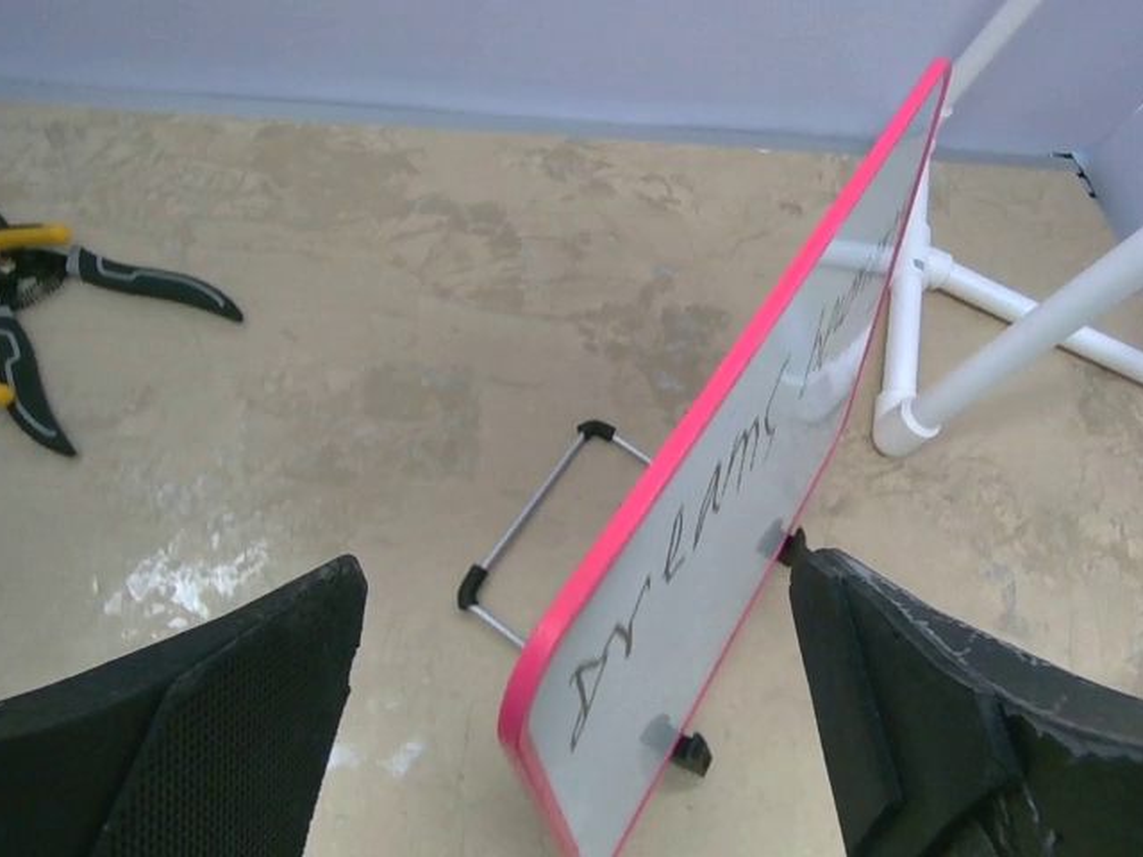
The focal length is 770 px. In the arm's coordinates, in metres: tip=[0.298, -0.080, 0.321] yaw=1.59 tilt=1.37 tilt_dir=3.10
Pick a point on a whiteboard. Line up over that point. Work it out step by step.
Whiteboard: pixel (602, 638)
Where the gripper would land: (554, 613)
Gap right in the picture ≈ 0.019 m
Gap up in the picture ≈ 0.004 m
Picture right, in the arm's axes = (cos(yaw), sin(yaw)) = (cos(1.59), sin(1.59)) = (-0.019, 1.000)
Picture up, in the arm's axes = (-sin(yaw), cos(yaw)) = (-1.000, -0.019)
Move = gap right × picture right + gap up × picture up = 0.019 × (-0.019, 1.000) + 0.004 × (-1.000, -0.019) = (-0.004, 0.019) m
Target = tip + move = (0.298, -0.080) + (-0.004, 0.019) = (0.294, -0.061) m
Distance to move = √((-0.004)² + 0.019²) = 0.019 m
Lined up before moving (within 0.02 m)? 0.019 < 0.02, so yes
